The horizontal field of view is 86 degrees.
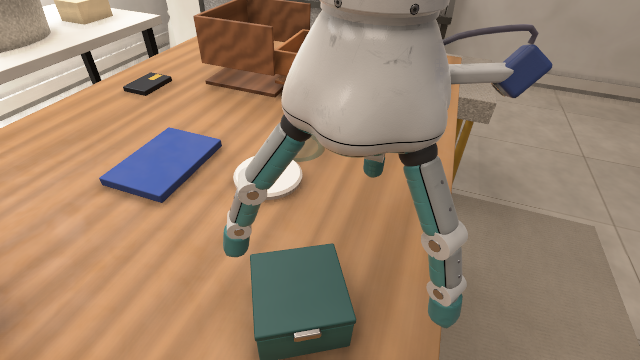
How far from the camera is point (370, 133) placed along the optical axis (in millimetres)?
149

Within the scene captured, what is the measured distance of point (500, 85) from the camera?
19.1cm

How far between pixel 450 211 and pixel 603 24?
125.01 inches

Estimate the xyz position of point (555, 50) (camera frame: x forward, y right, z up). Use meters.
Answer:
(2.608, 1.798, 0.988)

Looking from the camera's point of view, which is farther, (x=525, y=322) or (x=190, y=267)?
(x=525, y=322)

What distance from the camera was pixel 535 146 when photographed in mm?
2098

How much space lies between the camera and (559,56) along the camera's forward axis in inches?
103.23

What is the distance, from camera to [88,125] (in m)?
0.647

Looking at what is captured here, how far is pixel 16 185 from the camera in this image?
20.10 inches

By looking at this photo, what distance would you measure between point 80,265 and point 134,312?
105mm

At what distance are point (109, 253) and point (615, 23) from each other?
3279mm

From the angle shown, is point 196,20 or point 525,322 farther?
point 525,322

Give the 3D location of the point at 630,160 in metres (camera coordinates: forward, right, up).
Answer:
(2.017, 1.833, 0.115)

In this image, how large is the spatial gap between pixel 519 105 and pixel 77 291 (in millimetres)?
2846

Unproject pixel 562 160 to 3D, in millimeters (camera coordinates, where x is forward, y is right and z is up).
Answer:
(1992, 1414, 114)

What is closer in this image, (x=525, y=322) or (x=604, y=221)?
(x=525, y=322)

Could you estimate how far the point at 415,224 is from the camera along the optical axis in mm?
478

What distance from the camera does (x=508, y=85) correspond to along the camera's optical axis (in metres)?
0.189

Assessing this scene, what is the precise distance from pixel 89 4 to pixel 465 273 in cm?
184.7

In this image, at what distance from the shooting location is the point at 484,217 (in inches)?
62.52

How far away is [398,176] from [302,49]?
0.425 metres

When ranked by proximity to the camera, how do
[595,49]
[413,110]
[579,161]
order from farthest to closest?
[595,49], [579,161], [413,110]

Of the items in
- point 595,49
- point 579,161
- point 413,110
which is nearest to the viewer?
point 413,110
